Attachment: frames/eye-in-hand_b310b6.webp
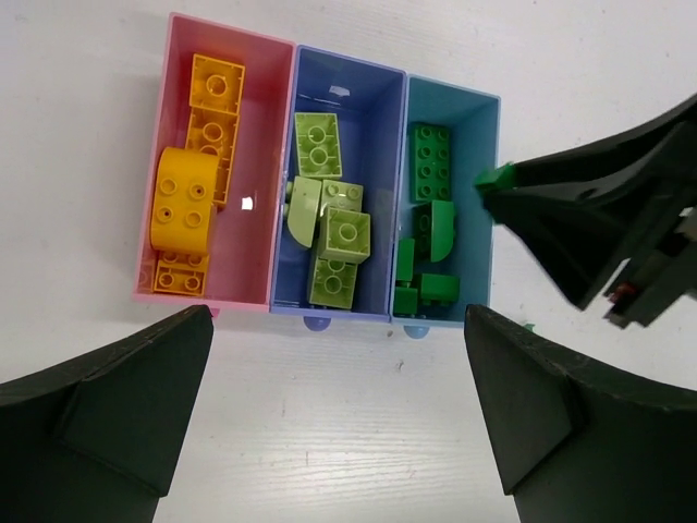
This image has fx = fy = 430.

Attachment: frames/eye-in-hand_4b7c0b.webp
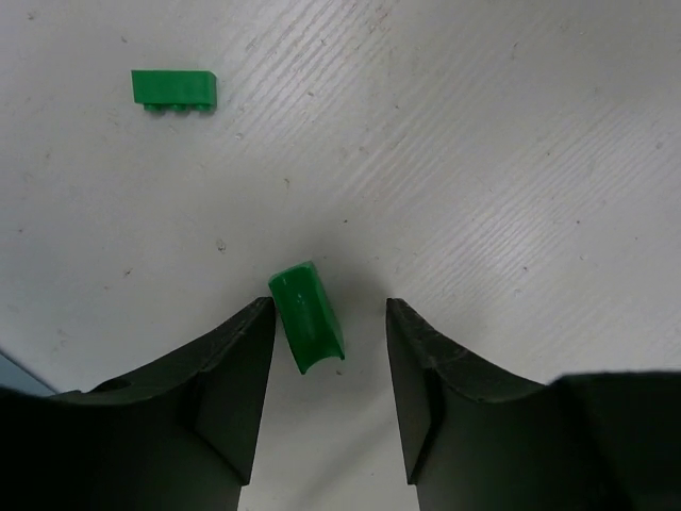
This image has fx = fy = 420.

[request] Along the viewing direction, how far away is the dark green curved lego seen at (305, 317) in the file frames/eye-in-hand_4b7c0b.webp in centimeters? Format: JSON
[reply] {"estimate_cm": 14.1}
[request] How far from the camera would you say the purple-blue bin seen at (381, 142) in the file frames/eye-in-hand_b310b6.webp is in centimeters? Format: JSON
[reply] {"estimate_cm": 30.4}
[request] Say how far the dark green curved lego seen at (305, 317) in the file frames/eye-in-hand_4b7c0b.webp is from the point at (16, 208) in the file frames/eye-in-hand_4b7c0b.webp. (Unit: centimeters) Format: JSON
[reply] {"estimate_cm": 10.5}
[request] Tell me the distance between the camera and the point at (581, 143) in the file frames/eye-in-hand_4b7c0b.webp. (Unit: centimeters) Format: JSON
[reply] {"estimate_cm": 14.1}
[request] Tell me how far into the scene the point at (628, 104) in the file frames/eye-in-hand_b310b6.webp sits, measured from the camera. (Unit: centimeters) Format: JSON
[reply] {"estimate_cm": 43.5}
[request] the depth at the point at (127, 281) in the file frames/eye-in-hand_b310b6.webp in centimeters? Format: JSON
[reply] {"estimate_cm": 29.0}
